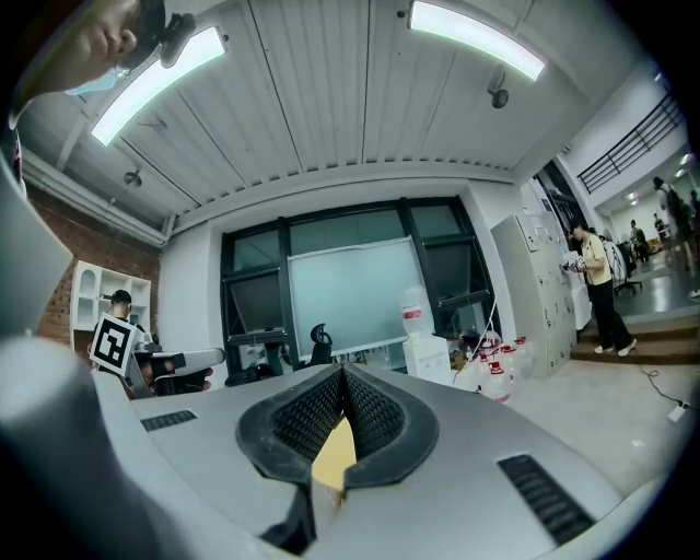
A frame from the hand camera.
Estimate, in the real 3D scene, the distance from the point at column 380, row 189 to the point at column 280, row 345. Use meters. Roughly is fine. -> 2.3 metres
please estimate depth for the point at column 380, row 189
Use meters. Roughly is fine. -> 1.9 metres
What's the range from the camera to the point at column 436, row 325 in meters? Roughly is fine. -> 1.7 metres
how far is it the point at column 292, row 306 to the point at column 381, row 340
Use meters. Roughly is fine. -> 1.1 metres
